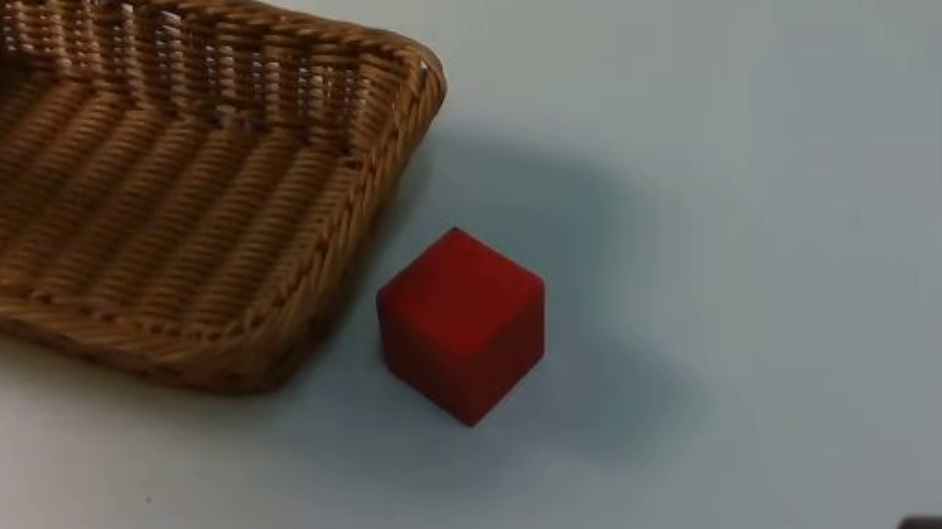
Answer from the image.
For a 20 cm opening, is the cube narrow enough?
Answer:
Yes.
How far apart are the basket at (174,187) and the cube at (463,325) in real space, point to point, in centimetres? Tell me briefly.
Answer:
Around 19.3 cm.
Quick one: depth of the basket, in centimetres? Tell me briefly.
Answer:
Close to 54.0 cm.
